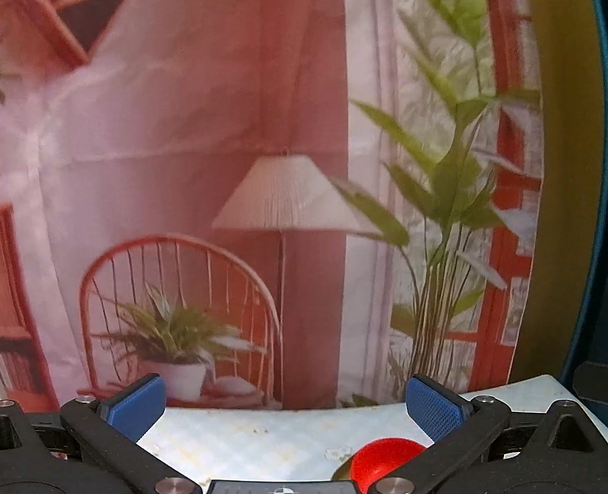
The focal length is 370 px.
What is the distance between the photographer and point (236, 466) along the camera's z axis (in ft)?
1.60

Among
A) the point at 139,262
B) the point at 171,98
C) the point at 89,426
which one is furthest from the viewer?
the point at 139,262

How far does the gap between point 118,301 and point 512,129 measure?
81.0cm

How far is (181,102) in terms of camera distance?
572mm

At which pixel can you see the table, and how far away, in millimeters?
(266, 445), 538 millimeters

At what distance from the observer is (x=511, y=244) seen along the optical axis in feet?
2.12

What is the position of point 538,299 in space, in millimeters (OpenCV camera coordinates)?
(525, 102, 709)

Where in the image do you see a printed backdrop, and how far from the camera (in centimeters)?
(242, 175), 60.4 centimeters

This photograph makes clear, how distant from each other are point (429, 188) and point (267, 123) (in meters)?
0.29

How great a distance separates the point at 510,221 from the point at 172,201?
61.6cm

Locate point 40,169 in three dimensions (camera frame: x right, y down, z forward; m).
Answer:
(-0.499, -0.164, 0.579)

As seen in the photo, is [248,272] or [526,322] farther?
[526,322]

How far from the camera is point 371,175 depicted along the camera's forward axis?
613 mm

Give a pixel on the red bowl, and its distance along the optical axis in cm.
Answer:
[383, 458], 44.0 cm

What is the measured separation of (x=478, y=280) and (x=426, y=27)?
18.72 inches

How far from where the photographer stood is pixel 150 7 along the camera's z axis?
52.5cm

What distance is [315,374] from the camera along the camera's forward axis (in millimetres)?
703

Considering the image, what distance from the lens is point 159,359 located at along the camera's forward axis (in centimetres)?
67.7

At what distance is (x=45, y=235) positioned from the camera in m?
0.61

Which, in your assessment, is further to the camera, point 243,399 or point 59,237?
point 243,399
